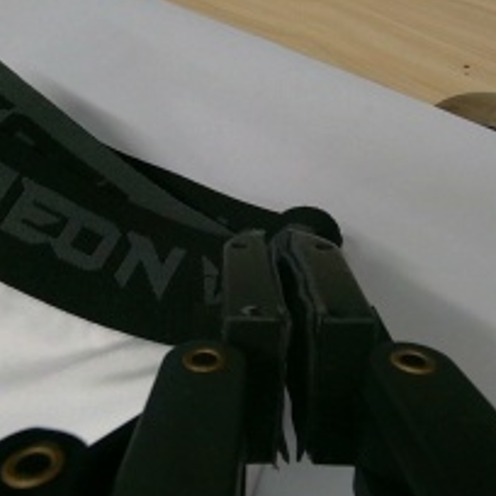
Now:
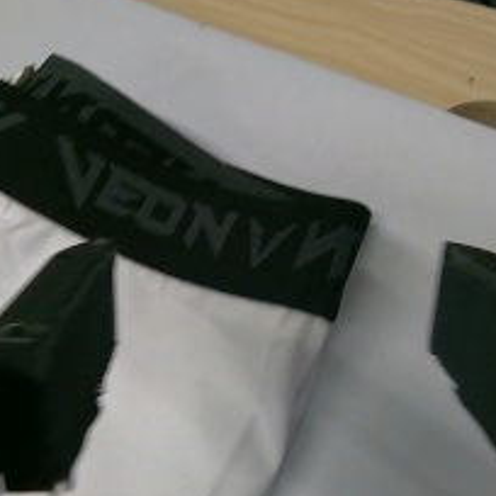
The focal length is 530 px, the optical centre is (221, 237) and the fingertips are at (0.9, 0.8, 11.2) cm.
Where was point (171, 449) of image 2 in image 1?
out of view
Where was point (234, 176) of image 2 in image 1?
[181, 206]
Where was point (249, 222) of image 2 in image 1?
[200, 261]
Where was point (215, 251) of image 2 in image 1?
[156, 293]
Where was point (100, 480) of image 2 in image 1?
out of view
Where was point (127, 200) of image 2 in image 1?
[43, 224]
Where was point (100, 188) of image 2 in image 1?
[8, 208]
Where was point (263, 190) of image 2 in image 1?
[218, 225]
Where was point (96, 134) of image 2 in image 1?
[7, 141]
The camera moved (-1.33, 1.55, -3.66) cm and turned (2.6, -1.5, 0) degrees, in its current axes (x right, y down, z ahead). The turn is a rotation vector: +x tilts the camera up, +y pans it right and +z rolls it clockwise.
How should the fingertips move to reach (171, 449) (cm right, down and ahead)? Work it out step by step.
In image 1: out of view, so can't triangulate
Estimated depth ≈ 15.8 cm
Right of the camera = (x - centre x) * depth / focal length = (171 - 221) * 15.8 / 530 = -1.5 cm
Down from the camera = (y - centre y) * depth / focal length = (449 - 237) * 15.8 / 530 = 6.3 cm
Offset = (right, down, depth) - fingertips = (-1.5, 6.3, 15.8) - (0.9, 0.8, 11.2) = (-2.4, 5.5, 4.6) cm
Between the fingers? no
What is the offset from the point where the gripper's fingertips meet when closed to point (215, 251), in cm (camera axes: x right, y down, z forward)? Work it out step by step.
In image 1: (156, 293)
Lens distortion: small
Corrected for the turn = (156, 293) rotated by (-2.6, 1.5, 0) degrees = (170, 317)
Shift in y = 317 - 251 = 66 px
Pixels from centre = 317 - 237 = 80 px
Depth = (focal length * move down - pixels from centre * move ahead) / shift = (530 * 1.55 - 80 * (-3.66)) / 66 = (821.5 - (-292.8)) / 66 = 1114.3 / 66 = 16.9 cm
Right of the camera = (x - centre x) * depth / focal length = (215 - 221) * 16.9 / 530 = -0.2 cm
Down from the camera = (y - centre y) * depth / focal length = (251 - 237) * 16.9 / 530 = 0.4 cm
Offset = (right, down, depth) - fingertips = (-0.2, 0.4, 16.9) - (0.9, 0.8, 11.2) = (-1.1, -0.4, 5.7) cm
Between the fingers? no
